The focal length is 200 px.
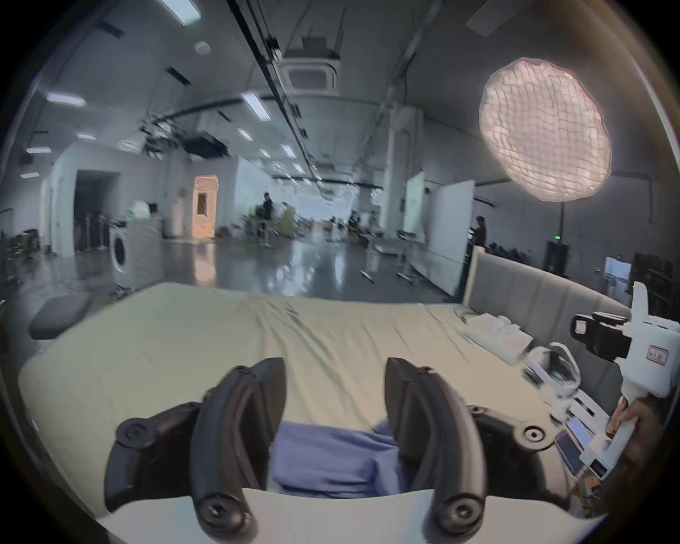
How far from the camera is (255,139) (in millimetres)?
6036

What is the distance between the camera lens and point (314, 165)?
277.19 inches

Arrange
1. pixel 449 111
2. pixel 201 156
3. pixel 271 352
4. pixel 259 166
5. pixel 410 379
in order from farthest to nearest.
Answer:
pixel 259 166, pixel 201 156, pixel 449 111, pixel 271 352, pixel 410 379

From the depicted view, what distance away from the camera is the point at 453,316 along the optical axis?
97.6cm

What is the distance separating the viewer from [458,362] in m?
0.585

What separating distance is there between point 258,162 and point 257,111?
3.515 m

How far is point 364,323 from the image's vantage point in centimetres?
83.3

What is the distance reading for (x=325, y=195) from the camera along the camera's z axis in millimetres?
7161

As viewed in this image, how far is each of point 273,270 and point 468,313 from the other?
3077 mm

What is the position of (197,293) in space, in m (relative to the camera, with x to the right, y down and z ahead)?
(-0.756, 0.109, 0.890)

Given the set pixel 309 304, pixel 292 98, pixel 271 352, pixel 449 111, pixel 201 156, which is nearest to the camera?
pixel 271 352

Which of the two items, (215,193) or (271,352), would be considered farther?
(215,193)

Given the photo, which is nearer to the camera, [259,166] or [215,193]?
[215,193]

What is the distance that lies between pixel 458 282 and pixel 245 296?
111.05 inches

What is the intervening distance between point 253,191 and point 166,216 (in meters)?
3.397

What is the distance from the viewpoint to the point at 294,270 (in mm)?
3496

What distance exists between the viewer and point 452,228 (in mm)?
2901

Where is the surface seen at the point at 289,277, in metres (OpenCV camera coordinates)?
(-0.803, 0.066, 3.091)

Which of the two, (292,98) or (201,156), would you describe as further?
(201,156)

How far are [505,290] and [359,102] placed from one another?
7.001 meters

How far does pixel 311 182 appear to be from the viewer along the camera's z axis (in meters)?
7.060

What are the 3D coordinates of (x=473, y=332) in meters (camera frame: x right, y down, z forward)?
(0.580, 0.258, 0.731)

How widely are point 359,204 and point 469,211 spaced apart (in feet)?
16.649
